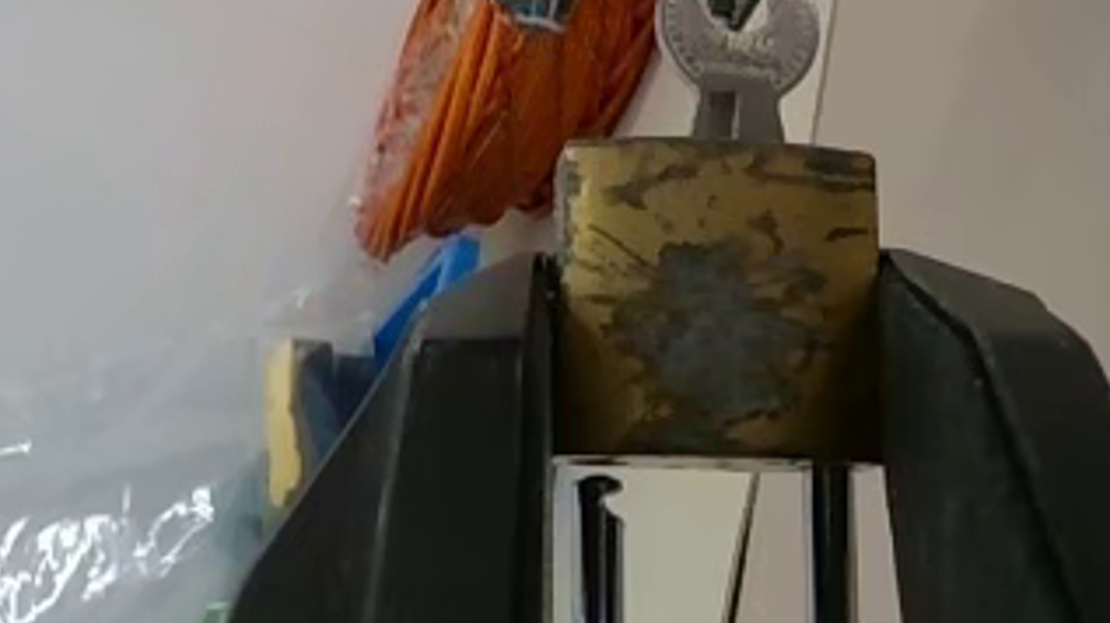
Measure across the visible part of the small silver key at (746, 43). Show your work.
True span ~ 1.3 cm
Opposite edges: (660, 43), (817, 43)
Span in the image = 817 - 660 = 157 px
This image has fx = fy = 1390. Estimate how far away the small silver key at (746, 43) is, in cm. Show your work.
Depth = focal length * true span / span in the image = 1390 * 1.3 / 157 = 11.5 cm
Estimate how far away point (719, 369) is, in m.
0.094
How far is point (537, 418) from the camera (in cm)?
7.6
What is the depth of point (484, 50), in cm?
50.0
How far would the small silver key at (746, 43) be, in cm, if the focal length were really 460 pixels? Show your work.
Depth = focal length * true span / span in the image = 460 * 1.3 / 157 = 3.8 cm
